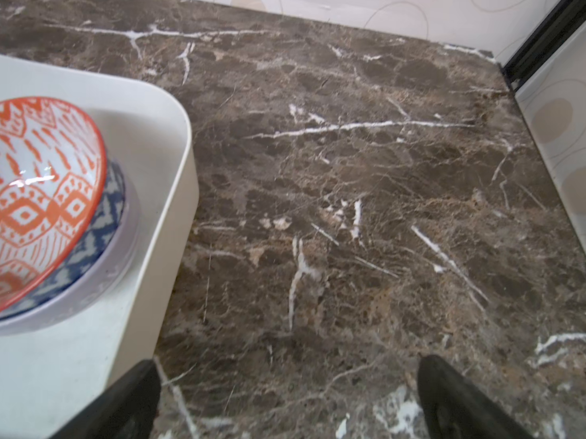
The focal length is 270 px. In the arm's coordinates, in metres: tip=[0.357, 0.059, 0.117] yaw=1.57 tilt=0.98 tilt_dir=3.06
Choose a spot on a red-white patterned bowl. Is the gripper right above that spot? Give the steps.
Red-white patterned bowl: at (7, 175)
Spot straight below the gripper: (270, 375)
Error right in the image ≈ -0.171 m
Error up in the image ≈ 0.105 m
Image right, in the arm's axes = (cos(yaw), sin(yaw)) = (cos(1.57), sin(1.57)) = (0.001, 1.000)
Image up, in the arm's axes = (-sin(yaw), cos(yaw)) = (-1.000, 0.001)
Move = error right * image right + error up * image up = -0.171 * (0.001, 1.000) + 0.105 * (-1.000, 0.001) = (-0.105, -0.171) m
Goal = tip + move = (0.357, 0.059) + (-0.105, -0.171) = (0.252, -0.112) m
Distance to move = sqrt((-0.105)^2 + (-0.171)^2) = 0.201 m
Lined up (within 0.02 m)? 0.201 >= 0.02, so no
